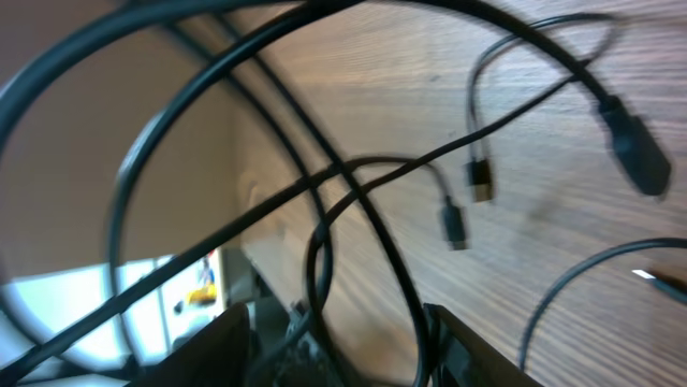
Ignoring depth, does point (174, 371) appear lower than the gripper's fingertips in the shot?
Yes.
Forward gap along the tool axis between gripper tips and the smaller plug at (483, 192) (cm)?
15.2 cm.
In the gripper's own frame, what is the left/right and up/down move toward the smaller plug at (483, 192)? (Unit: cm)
Right: 10.0 cm, down: 3.1 cm.
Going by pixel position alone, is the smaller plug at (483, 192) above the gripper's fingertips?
Yes.
